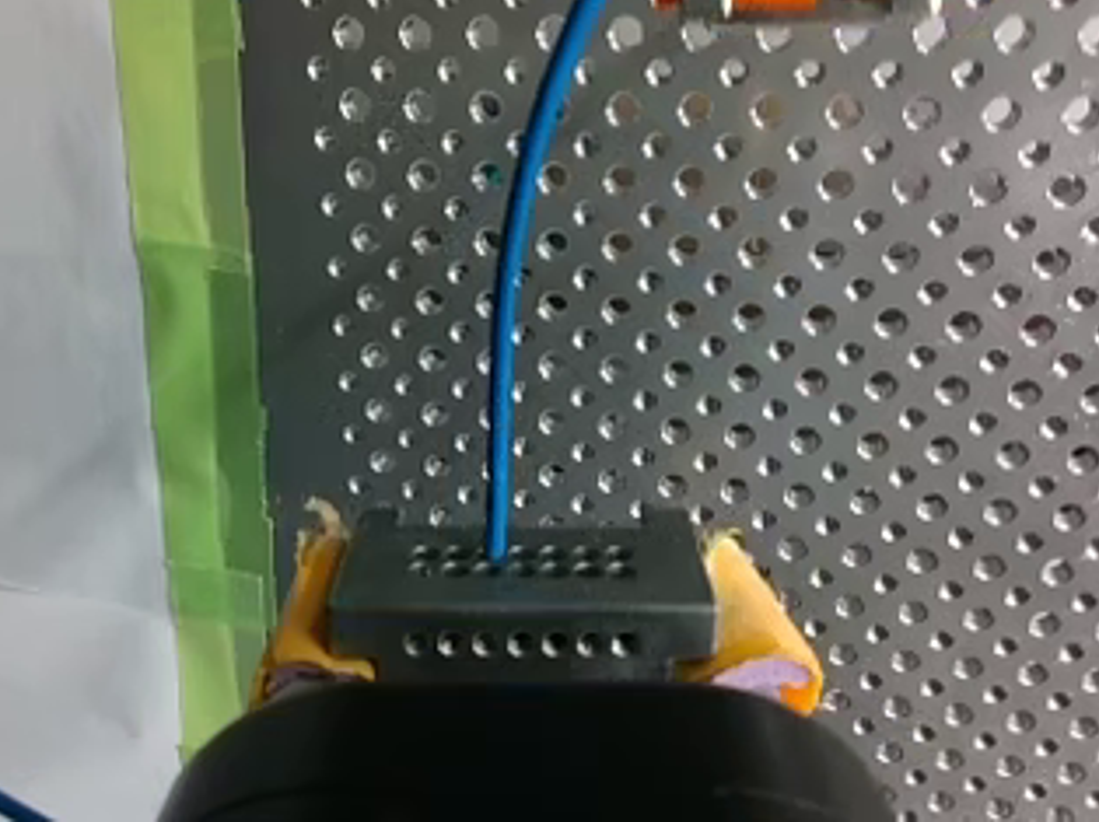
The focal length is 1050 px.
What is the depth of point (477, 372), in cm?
34.4
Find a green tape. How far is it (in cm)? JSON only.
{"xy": [194, 218], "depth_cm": 34.1}
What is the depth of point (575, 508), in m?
0.359
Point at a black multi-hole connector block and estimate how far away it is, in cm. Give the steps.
Position in the image: (589, 610)
Edges: (334, 596), (712, 596)
Span in the image = 712 - 334 = 378 px
Physical span ≈ 4.0 cm
Depth = focal length * physical span / span in the image = 1050 * 4.0 / 378 = 11.1 cm
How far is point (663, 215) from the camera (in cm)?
31.4
